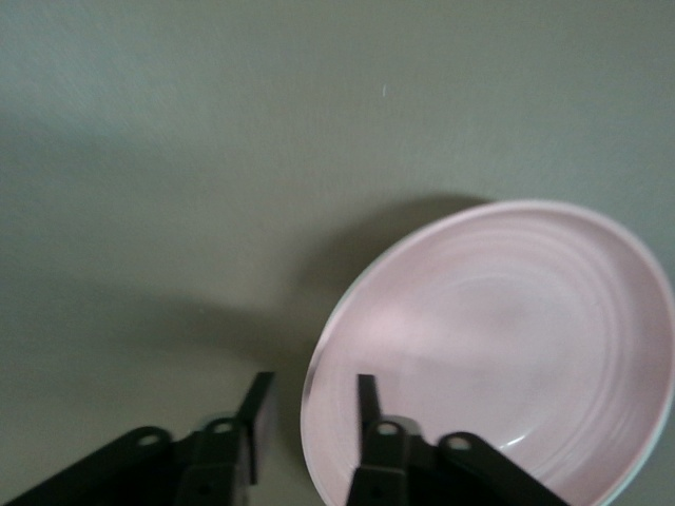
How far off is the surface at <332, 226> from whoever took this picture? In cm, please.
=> It's about 20.5 cm away.
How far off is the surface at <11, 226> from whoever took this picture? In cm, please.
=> It's about 19.0 cm away.
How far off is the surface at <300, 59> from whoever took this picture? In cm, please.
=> It's about 18.9 cm away.
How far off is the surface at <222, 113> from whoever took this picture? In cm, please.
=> It's about 19.0 cm away.
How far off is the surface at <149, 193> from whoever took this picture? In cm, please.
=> It's about 19.4 cm away.
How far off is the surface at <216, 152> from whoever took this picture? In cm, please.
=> It's about 19.3 cm away.
